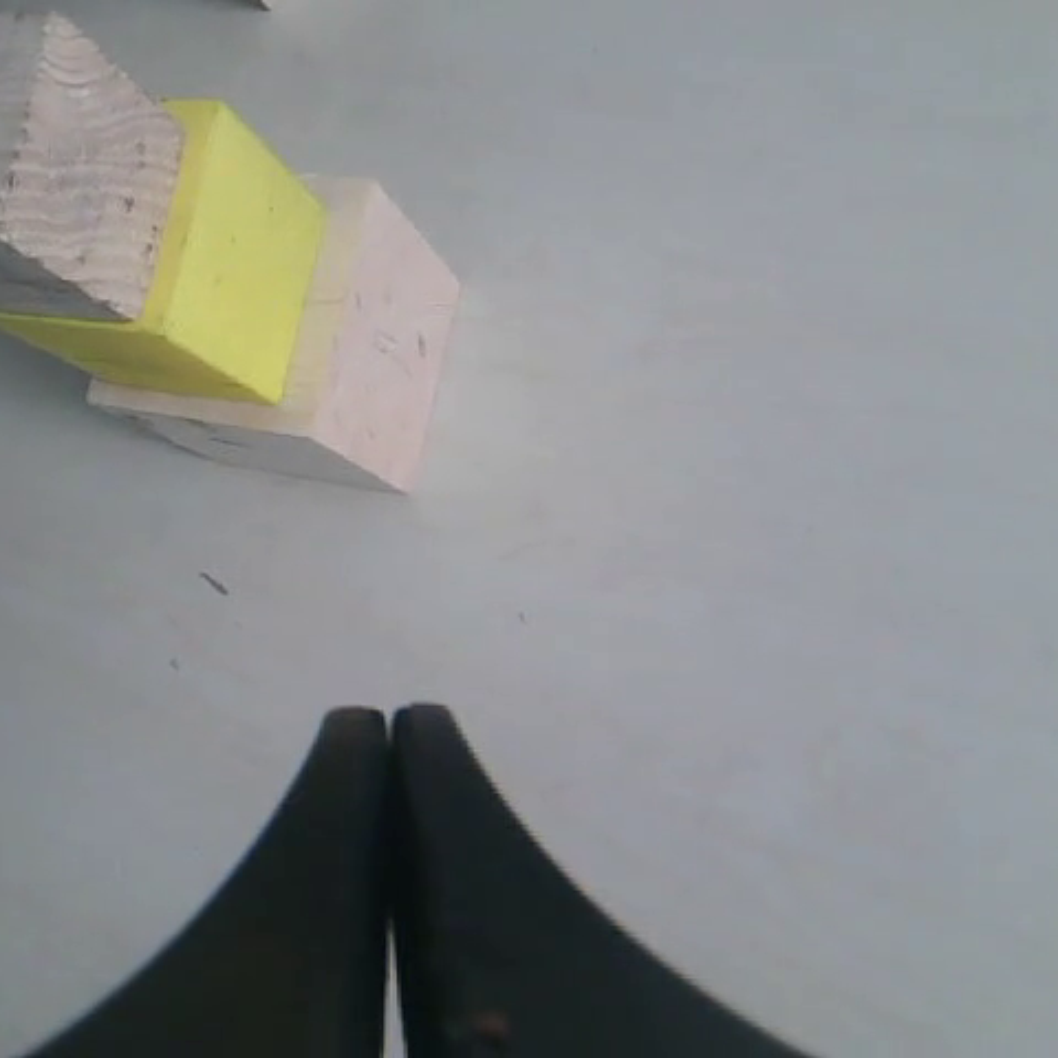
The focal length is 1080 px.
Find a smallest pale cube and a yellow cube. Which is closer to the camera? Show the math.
Smallest pale cube: at (347, 424), depth ≈ 31.9 cm
Yellow cube: at (214, 331), depth ≈ 27.3 cm
Compare the depths: 27.3 < 31.9
Answer: yellow cube
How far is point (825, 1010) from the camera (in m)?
0.291
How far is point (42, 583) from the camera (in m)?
0.426
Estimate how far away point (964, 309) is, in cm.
31.4
